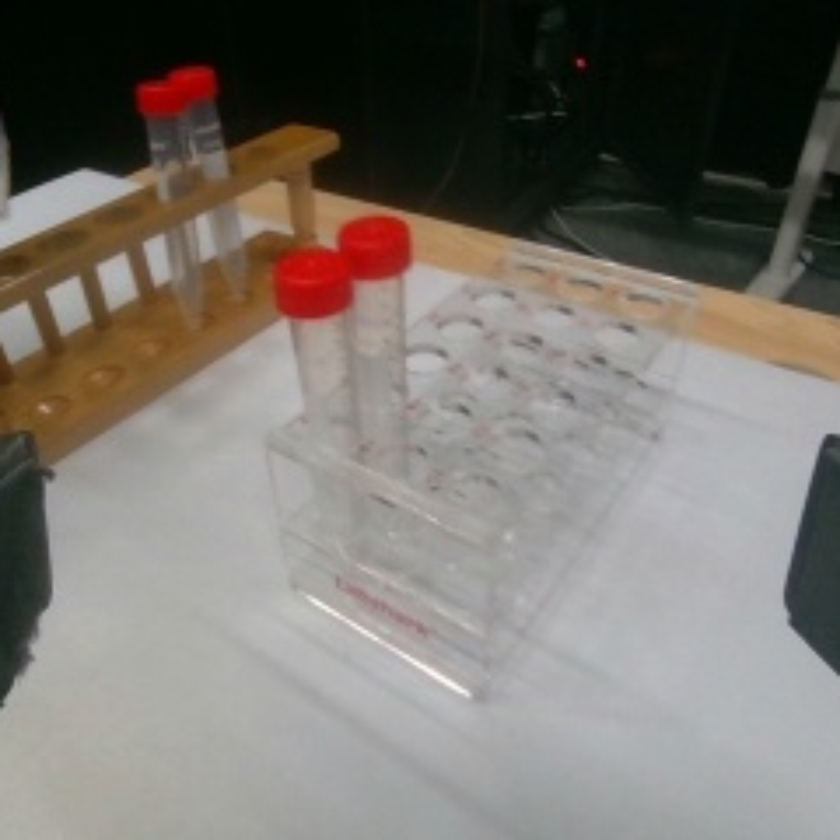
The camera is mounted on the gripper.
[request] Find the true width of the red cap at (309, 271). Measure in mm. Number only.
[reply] 19
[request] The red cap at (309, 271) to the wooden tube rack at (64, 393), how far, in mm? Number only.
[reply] 203
